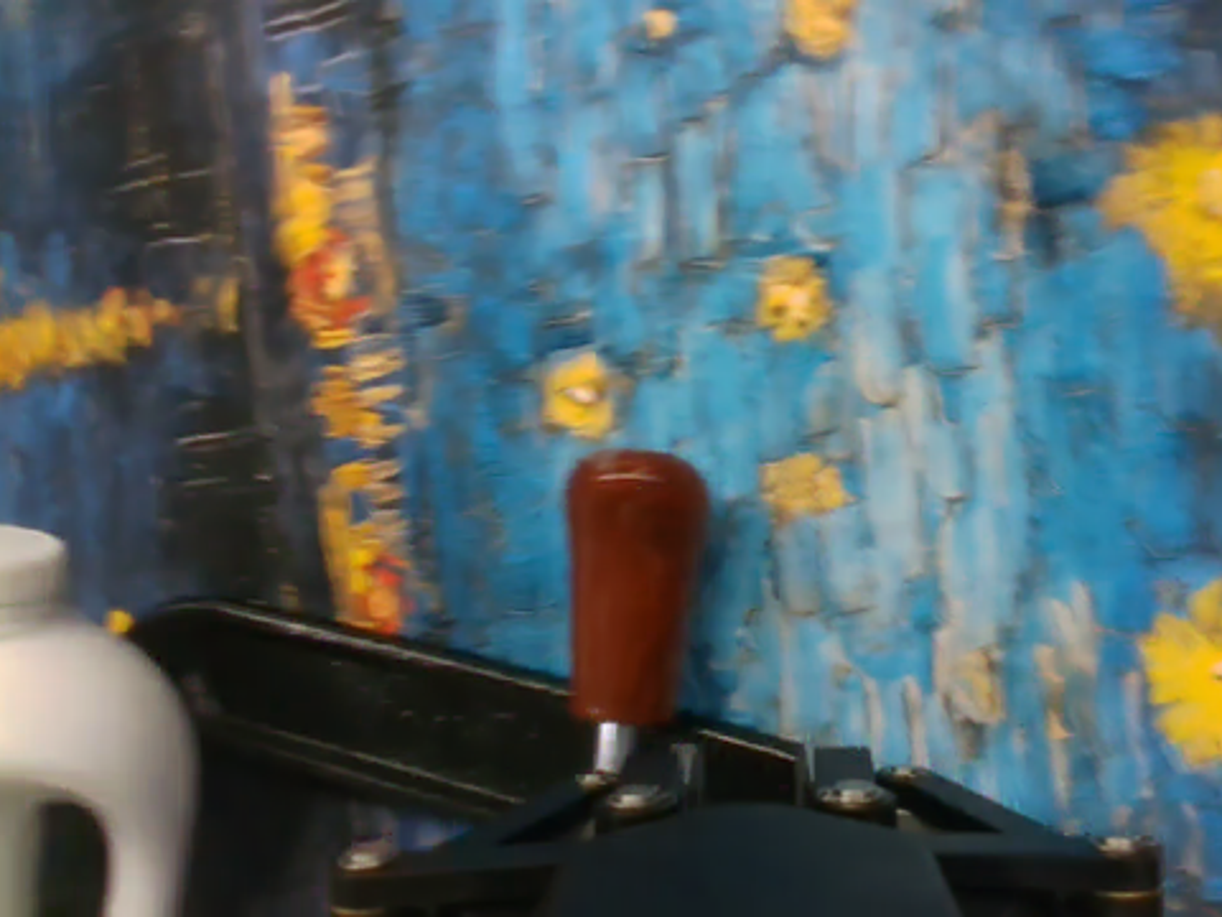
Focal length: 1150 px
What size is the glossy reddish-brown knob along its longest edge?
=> That's around 7.2 cm.
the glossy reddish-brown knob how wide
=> It measures about 3.3 cm.
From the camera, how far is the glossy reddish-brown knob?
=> That's 30.0 cm.
